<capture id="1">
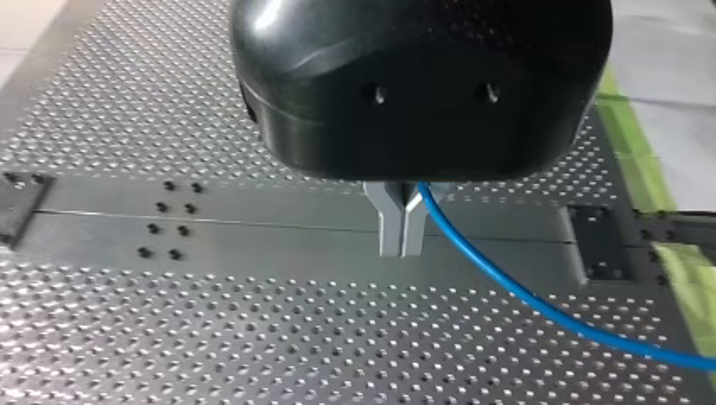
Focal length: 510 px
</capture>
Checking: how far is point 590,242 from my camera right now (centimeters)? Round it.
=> Roughly 55 cm from the viewpoint.
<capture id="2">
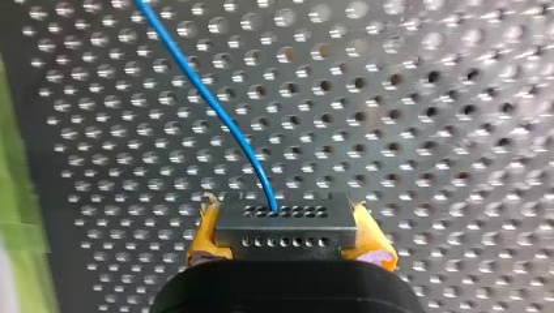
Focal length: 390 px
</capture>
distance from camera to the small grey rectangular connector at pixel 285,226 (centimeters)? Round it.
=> Its depth is about 12 cm.
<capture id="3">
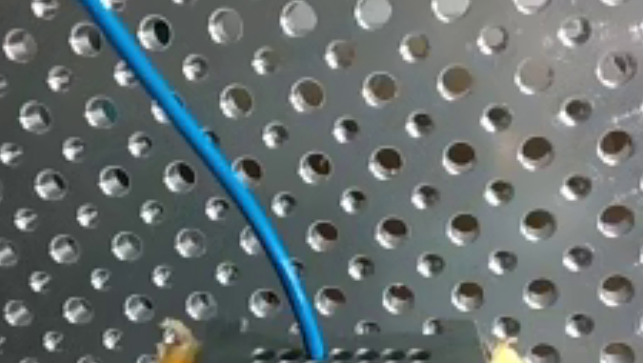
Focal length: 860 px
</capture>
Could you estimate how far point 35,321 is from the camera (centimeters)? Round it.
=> I'd estimate 27 cm.
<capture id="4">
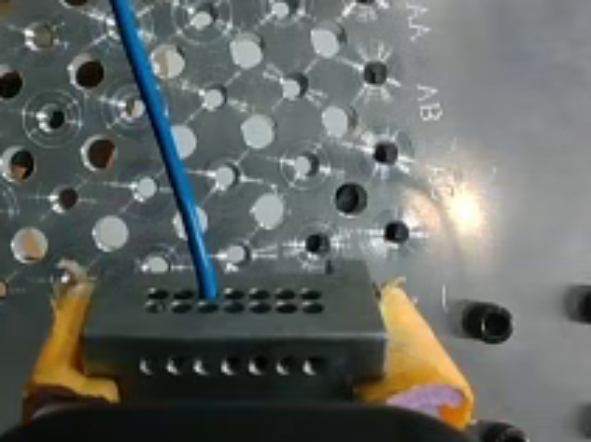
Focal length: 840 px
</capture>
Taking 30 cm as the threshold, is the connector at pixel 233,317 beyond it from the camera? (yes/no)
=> No
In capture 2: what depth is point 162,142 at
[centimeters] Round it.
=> About 27 cm.
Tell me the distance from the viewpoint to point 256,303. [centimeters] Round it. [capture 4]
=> About 12 cm.
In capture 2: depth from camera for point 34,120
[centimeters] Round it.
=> Somewhere near 28 cm.
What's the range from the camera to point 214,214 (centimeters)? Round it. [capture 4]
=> Depth: 21 cm.
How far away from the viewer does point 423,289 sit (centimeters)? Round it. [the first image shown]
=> It's roughly 51 cm from the lens.
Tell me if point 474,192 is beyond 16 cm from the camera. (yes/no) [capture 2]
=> Yes
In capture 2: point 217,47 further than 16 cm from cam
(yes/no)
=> Yes
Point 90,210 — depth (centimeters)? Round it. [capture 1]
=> I'd say 54 cm.
